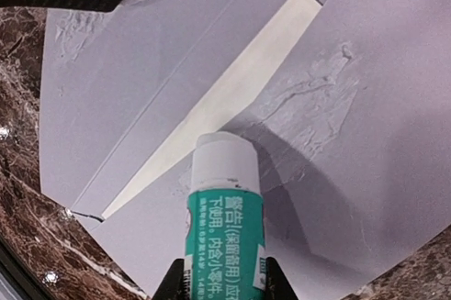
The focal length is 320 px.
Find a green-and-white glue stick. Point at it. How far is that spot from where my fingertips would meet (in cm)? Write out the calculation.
Where the fingertips would meet: pixel (224, 271), depth ≈ 9.4 cm
Green-and-white glue stick: pixel (224, 257), depth ≈ 7.2 cm
Forward = object depth - fingertip depth = 7.2 - 9.4 = -2.2 cm
Right of the fingertips ≈ 0.0 cm
Down from the fingertips ≈ -1.6 cm
Total distance = sqrt(forward^2 + right^2 + down^2) = sqrt((-2.2)^2 + 0.0^2 + (-1.6)^2) = 2.7 cm
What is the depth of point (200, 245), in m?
0.076
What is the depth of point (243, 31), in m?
0.102
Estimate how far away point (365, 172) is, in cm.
9.6
